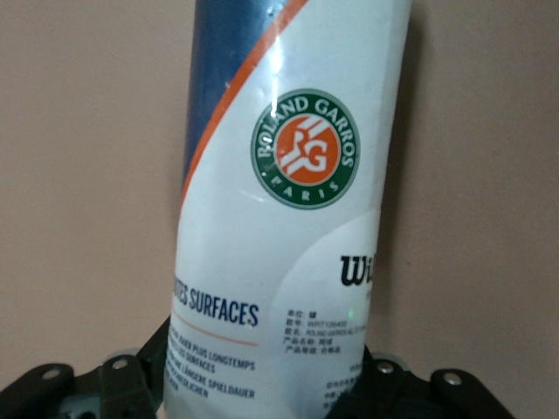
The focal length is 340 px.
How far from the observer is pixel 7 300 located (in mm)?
208

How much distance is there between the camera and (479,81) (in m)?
0.152

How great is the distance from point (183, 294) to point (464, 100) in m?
0.146

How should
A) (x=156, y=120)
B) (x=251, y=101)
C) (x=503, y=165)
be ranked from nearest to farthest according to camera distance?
(x=251, y=101) → (x=503, y=165) → (x=156, y=120)

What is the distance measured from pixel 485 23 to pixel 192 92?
0.137m

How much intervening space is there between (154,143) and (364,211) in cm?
13.3

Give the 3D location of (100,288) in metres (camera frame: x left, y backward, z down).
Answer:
(0.106, -0.195, 0.044)

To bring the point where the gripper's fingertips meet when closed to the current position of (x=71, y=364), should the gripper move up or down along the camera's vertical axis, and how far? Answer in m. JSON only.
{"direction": "down", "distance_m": 0.029}

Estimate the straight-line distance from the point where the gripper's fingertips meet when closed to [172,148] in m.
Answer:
0.110

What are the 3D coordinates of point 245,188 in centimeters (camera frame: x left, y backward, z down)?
(1.0, -9.0, -0.6)

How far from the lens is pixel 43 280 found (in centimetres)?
20.2

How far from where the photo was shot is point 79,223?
0.640 feet

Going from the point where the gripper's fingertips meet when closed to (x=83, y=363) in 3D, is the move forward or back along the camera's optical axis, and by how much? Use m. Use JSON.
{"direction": "forward", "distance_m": 0.037}

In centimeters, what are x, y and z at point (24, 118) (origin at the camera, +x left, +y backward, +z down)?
(15.1, -19.7, -5.6)

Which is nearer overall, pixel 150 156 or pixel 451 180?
pixel 451 180

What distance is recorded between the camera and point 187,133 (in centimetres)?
10.1

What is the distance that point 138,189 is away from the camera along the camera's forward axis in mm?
187

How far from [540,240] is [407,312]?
0.223 ft

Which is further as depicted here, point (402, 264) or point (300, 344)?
point (402, 264)

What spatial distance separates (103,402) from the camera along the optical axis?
8.5cm

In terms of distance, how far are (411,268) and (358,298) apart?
7.6 centimetres

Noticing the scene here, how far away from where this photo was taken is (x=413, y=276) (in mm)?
163

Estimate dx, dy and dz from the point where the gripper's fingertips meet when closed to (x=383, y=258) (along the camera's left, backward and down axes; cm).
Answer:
(-6.0, -0.1, -4.0)

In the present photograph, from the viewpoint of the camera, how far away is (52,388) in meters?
0.098

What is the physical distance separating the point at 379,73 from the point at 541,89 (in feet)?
0.345

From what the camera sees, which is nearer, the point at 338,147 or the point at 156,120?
the point at 338,147

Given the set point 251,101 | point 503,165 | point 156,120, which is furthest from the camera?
point 156,120
